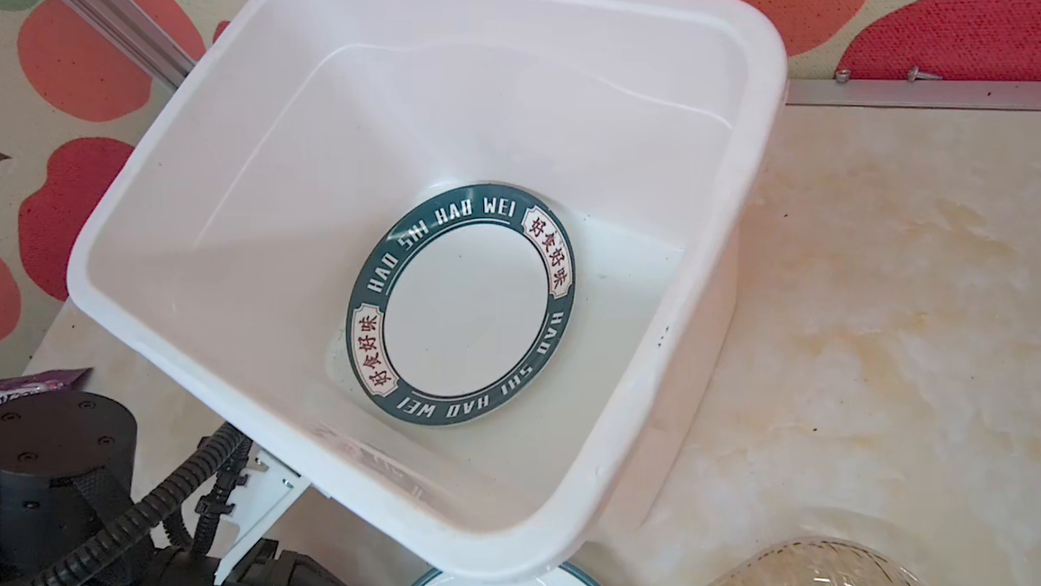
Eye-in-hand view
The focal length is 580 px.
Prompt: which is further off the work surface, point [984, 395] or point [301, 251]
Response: Point [301, 251] is higher.

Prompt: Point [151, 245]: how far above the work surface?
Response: It's 15.0 cm up.

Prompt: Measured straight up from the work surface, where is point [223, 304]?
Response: It's 9.7 cm up.

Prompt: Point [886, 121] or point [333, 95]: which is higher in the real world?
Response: Point [333, 95] is higher.

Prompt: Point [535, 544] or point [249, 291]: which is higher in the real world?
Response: Point [535, 544] is higher.

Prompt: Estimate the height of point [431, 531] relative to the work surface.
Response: Its height is 17.6 cm.

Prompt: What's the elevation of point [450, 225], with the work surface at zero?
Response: Its height is 1.6 cm.

